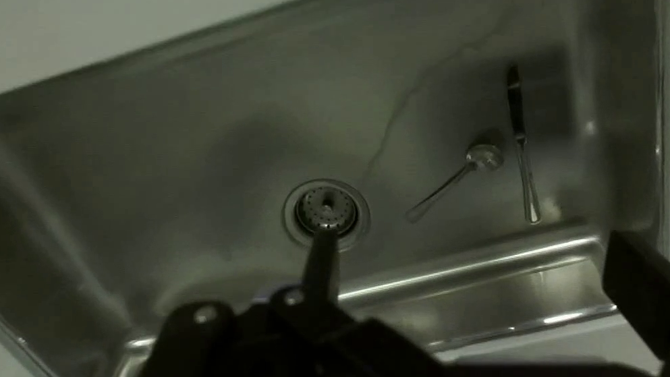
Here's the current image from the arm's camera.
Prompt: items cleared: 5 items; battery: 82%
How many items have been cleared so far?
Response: So far, 5 items have been cleared.

Prompt: Is the spoon @ [483, 157] nearer the camera than the spot at [91, 238] is? (yes/no)
Response: yes

Prompt: What depth would a depth sensor at the camera report for the spot at [87, 31]? Round it.
Response: 40 cm

Prompt: What distance is the knife @ [521, 152] from the camera at? Round it.
Response: 57 cm

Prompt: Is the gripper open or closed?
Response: The gripper looks open, with its dark fingers spread apart.

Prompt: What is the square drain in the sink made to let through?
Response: The drain is round, not square, and it lets water through.

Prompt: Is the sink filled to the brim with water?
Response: No, it isn't.

